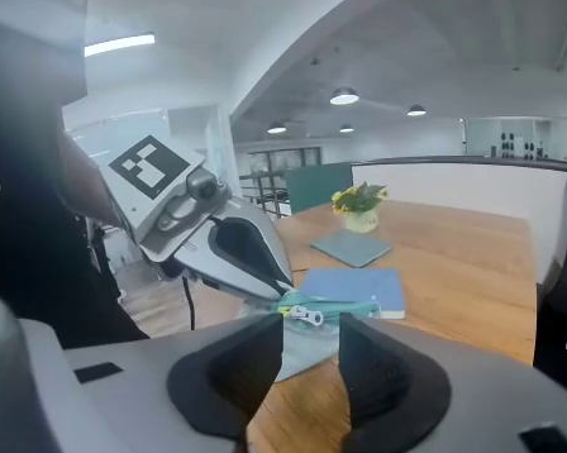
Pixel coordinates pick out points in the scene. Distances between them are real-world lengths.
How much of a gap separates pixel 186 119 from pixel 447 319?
3968 millimetres

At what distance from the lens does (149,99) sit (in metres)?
2.333

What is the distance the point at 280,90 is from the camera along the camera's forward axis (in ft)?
12.296

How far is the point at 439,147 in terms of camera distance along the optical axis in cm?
397.4

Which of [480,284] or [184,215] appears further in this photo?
[480,284]

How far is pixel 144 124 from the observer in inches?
97.81

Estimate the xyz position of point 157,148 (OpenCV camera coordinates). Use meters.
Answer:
(-0.118, -0.070, 0.156)

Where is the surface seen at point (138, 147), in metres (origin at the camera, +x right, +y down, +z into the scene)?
(-0.132, -0.069, 0.147)

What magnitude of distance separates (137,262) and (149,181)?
12.058 feet

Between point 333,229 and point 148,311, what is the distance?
1942 mm

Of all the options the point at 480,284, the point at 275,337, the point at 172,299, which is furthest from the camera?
the point at 172,299

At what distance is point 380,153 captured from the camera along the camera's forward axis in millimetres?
5081

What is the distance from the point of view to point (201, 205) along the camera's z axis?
17.7cm

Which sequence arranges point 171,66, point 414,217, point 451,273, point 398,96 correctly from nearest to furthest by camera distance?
point 451,273 < point 414,217 < point 171,66 < point 398,96

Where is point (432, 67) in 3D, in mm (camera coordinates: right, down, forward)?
(3123, -3516, 2636)

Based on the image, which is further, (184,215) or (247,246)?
(247,246)

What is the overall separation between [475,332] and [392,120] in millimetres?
6239

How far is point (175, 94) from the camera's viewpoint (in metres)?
2.477

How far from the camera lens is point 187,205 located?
167 millimetres

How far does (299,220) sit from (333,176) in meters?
0.577

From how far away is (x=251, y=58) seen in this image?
1.975 m

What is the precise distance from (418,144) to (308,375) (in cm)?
612.3

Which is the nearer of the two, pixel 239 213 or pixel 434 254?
pixel 239 213
